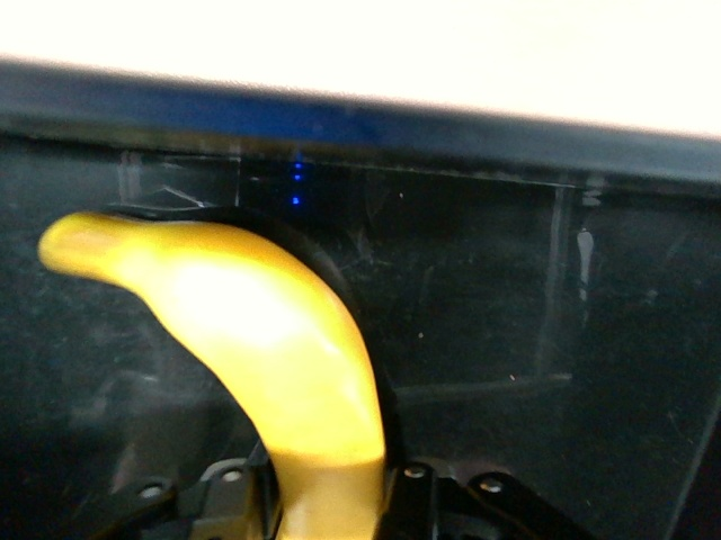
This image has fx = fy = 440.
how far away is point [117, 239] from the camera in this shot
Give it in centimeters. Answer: It's 11.2 centimeters away.
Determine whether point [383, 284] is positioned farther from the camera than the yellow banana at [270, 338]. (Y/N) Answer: Y.
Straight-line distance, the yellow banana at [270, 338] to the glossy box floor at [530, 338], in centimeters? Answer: Estimated: 9.9 centimeters.
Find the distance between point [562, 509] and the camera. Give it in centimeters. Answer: It's 18.7 centimeters away.
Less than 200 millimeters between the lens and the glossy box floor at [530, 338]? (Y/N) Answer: Y.
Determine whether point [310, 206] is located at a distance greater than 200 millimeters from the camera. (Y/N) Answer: N.
